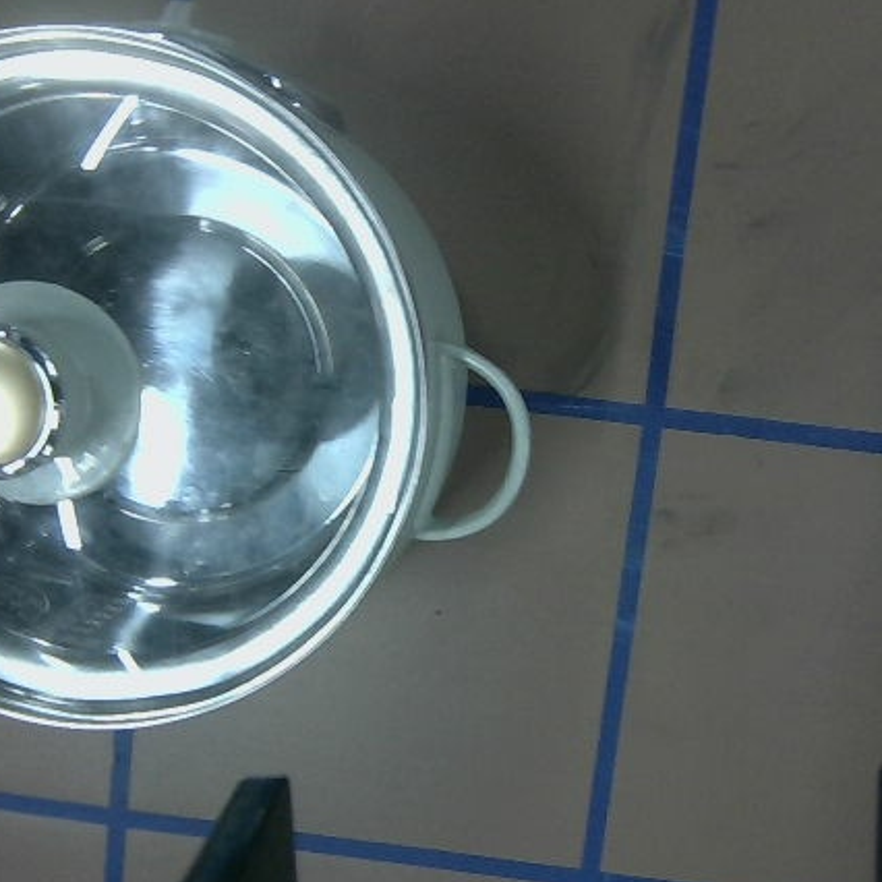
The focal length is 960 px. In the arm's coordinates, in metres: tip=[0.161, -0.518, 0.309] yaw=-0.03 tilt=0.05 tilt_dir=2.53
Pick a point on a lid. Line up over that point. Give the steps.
Lid: pixel (19, 485)
Where the gripper would land: (559, 517)
Offset right in the picture ~ -0.165 m
Offset up in the picture ~ 0.039 m
Picture right, in the arm's axes = (cos(yaw), sin(yaw)) = (cos(-0.03), sin(-0.03)) = (1.000, -0.030)
Picture up, in the arm's axes = (-sin(yaw), cos(yaw)) = (0.030, 1.000)
Move = offset right * picture right + offset up * picture up = -0.165 * (1.000, -0.030) + 0.039 * (0.030, 1.000) = (-0.164, 0.044) m
Target = tip + move = (0.161, -0.518) + (-0.164, 0.044) = (-0.003, -0.474) m
Distance to move = sqrt((-0.164)**2 + 0.044**2) = 0.170 m
Lined up already (within 0.02 m)? 0.170 >= 0.02, so no
